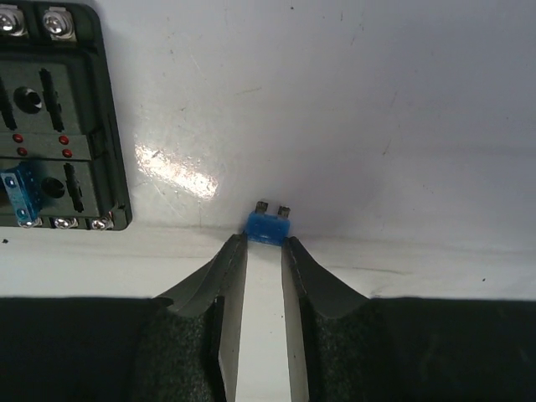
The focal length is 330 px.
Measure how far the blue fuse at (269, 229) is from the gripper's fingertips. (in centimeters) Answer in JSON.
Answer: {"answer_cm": 0.8}
